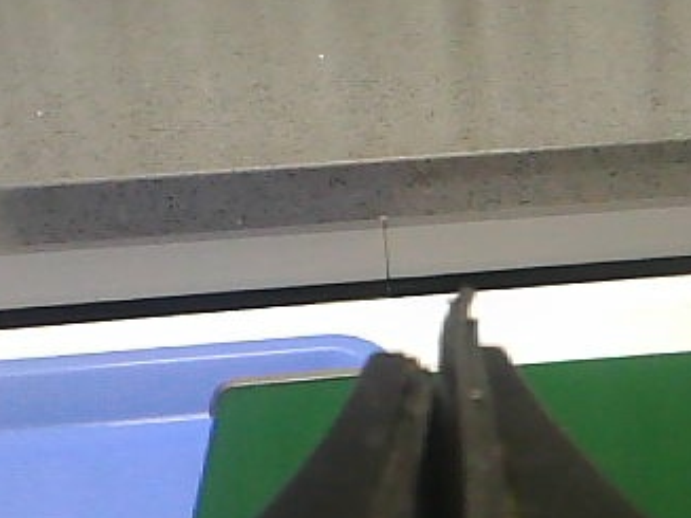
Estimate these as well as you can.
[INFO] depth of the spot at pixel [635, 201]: 61 cm
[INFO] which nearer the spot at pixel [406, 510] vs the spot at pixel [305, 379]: the spot at pixel [406, 510]
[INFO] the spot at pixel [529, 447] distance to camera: 9 cm
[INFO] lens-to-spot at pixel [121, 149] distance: 64 cm
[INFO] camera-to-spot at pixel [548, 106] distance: 64 cm
